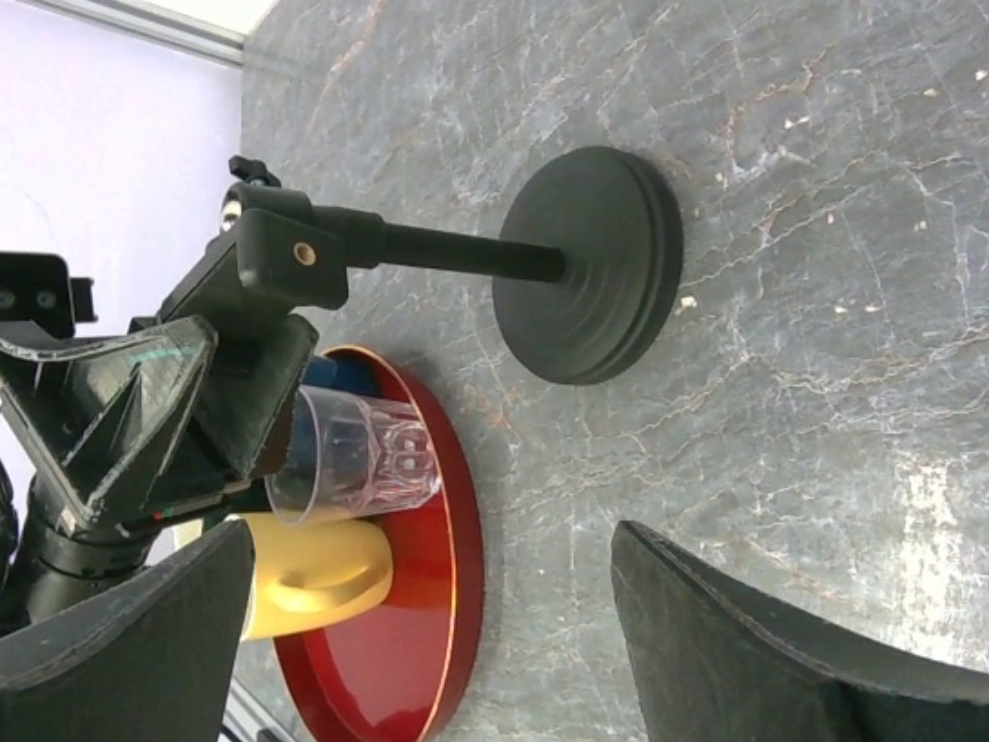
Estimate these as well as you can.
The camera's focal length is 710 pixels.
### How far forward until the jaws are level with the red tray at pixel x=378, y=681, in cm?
11.6 centimeters

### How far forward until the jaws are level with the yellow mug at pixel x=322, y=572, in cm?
14.3 centimeters

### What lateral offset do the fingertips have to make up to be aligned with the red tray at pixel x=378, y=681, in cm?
left: 4.3 centimeters

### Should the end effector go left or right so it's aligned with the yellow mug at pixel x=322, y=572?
left

